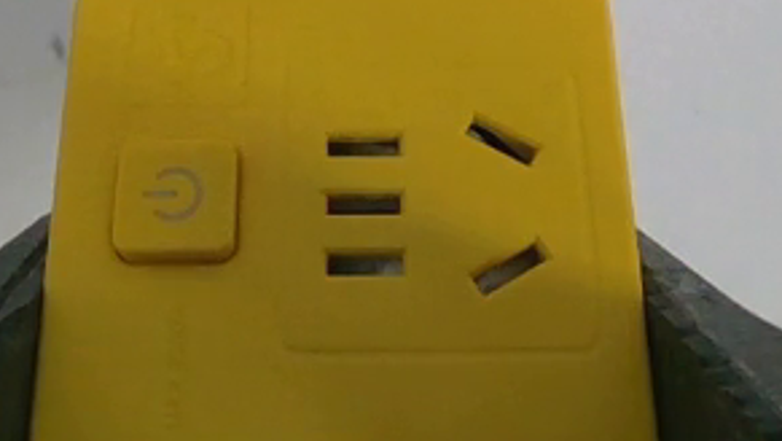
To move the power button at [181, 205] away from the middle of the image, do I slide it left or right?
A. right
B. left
B. left
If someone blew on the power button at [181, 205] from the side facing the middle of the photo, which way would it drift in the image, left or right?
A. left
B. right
A. left
